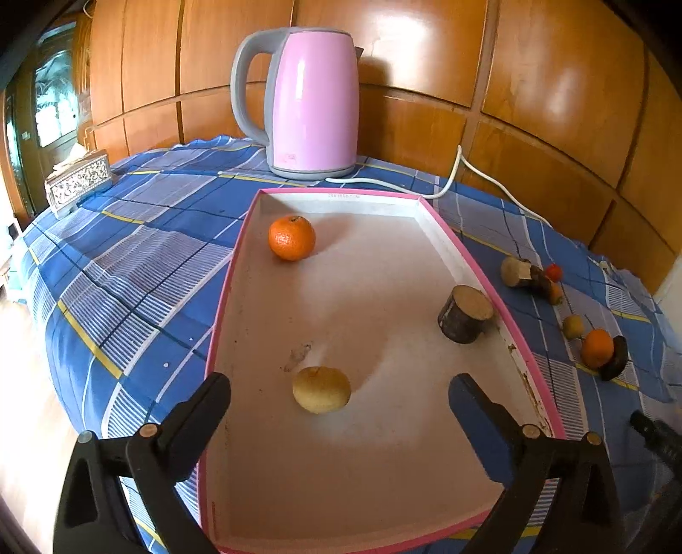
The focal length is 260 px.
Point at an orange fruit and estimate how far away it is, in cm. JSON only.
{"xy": [292, 233], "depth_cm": 19.8}
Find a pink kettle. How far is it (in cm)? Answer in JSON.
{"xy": [309, 137], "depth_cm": 31.5}
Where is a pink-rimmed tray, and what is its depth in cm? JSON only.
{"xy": [387, 472], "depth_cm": 11.0}
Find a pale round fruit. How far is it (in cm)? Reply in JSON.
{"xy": [320, 389], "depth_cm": 11.9}
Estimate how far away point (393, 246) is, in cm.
24.8
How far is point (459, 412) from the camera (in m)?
0.090
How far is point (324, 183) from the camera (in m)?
0.350
